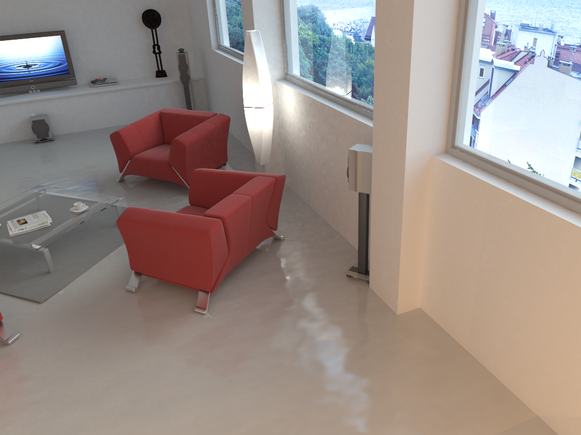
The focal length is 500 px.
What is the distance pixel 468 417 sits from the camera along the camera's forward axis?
284 cm

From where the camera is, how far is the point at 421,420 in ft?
9.33

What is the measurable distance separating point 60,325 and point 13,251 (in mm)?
1490

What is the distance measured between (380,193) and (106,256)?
265cm

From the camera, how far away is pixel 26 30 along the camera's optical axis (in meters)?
8.11

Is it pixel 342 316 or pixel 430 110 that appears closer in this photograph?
pixel 430 110

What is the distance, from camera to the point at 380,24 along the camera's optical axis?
121 inches

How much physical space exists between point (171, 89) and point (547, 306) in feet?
24.8

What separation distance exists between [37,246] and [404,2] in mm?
3494

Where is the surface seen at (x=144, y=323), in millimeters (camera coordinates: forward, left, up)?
(3763, 1093, -791)

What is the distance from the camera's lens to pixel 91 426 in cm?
292

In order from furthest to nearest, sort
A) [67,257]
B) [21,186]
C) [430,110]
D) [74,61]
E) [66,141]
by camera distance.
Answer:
1. [74,61]
2. [66,141]
3. [21,186]
4. [67,257]
5. [430,110]

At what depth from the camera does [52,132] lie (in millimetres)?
8314

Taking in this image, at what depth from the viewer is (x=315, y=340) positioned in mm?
3490

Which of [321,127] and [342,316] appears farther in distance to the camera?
[321,127]

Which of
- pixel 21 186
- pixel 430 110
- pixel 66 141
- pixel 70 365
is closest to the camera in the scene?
pixel 430 110

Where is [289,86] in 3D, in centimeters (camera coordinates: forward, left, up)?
(525, 1, 137)

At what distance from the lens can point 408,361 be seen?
3.26 meters

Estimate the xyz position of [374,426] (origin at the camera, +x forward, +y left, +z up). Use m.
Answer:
(2.83, -0.47, -1.17)

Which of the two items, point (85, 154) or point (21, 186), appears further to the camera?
point (85, 154)

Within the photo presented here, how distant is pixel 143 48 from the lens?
8893 millimetres

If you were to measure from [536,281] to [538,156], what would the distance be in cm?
65

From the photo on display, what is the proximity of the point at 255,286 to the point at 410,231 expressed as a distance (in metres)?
1.38
